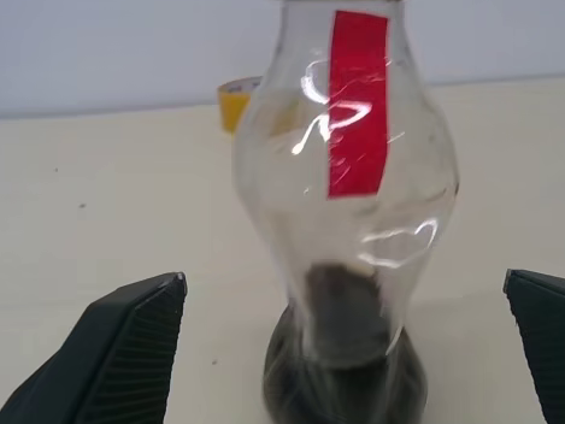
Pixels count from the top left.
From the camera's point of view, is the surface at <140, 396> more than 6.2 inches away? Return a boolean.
false
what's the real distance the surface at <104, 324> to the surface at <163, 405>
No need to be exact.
1 inch
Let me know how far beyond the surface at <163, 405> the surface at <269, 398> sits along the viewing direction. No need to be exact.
3 inches
